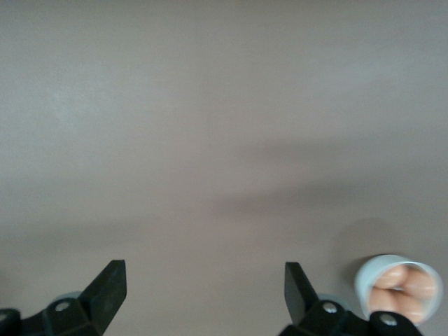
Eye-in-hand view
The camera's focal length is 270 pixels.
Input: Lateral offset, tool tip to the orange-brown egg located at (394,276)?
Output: Around 27.5 centimeters right.
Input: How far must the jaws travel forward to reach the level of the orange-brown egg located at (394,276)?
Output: About 23.5 centimeters.
